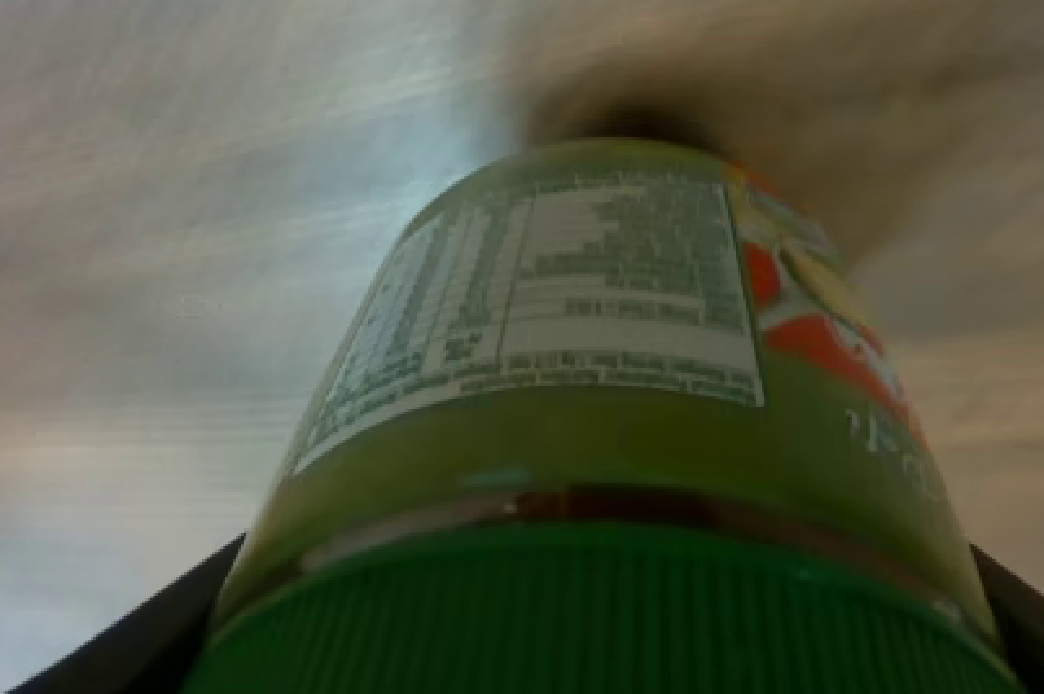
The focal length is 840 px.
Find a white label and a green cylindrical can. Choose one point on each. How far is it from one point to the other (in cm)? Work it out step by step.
White label: pixel (560, 283), depth ≈ 7.5 cm
Green cylindrical can: pixel (607, 521), depth ≈ 5.4 cm
Gap across the image ≈ 1.5 cm
Depth gap = 7.5 - 5.4 = 2.1 cm
Straight-line distance = √(gap across the image² + depth gap²) = √(1.5² + 2.1²) = 2.6 cm
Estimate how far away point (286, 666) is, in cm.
5.3
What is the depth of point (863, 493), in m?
0.063
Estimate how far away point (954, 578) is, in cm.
6.4
